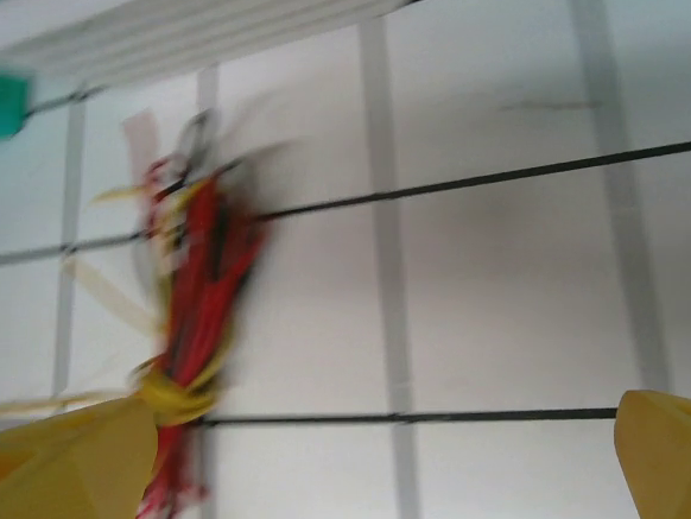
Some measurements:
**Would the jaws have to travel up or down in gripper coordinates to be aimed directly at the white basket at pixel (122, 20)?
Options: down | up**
up

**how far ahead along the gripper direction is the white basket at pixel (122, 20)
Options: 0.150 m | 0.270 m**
0.150 m

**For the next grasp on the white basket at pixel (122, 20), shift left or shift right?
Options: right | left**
left

